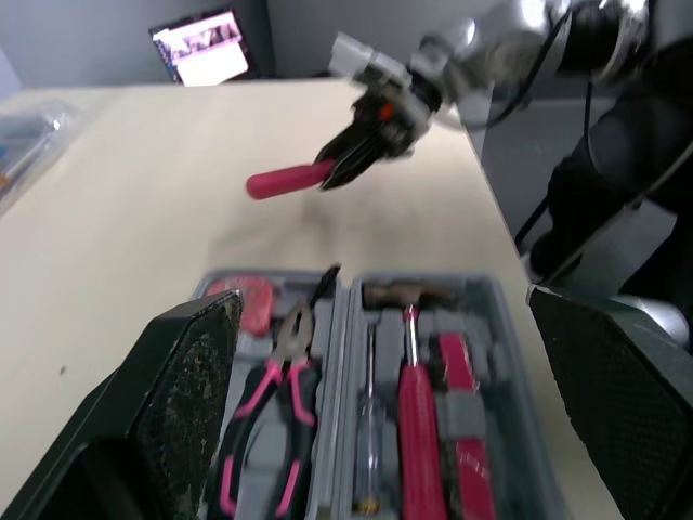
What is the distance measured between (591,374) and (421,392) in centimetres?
19.2

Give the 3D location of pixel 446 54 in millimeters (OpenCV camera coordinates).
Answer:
(81, -170, 346)

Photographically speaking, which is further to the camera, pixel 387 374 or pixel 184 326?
pixel 387 374

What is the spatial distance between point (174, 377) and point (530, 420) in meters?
0.233

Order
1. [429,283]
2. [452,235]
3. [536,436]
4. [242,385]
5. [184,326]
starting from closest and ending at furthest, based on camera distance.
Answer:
1. [184,326]
2. [536,436]
3. [242,385]
4. [429,283]
5. [452,235]

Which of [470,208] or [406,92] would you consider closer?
[406,92]

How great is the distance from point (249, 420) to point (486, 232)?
275 mm

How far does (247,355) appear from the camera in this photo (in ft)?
0.966

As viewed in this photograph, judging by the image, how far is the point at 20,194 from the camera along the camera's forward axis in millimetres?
520

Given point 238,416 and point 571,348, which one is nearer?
point 571,348

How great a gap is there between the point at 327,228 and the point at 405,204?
88mm

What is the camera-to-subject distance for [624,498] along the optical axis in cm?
6.9

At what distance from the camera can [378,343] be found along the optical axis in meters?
0.294

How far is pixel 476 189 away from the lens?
463mm

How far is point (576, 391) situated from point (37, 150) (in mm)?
705

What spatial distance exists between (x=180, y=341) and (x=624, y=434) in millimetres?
74

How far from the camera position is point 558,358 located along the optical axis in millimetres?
90

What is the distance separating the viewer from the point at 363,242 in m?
0.407

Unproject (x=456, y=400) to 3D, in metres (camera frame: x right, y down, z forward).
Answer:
(0.066, 0.084, 0.255)

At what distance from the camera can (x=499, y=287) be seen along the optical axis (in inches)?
12.60

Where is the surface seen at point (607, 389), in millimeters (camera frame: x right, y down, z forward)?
(45, 22, 73)

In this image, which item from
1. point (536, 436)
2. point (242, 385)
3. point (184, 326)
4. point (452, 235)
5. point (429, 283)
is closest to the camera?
point (184, 326)

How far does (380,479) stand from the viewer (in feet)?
0.780
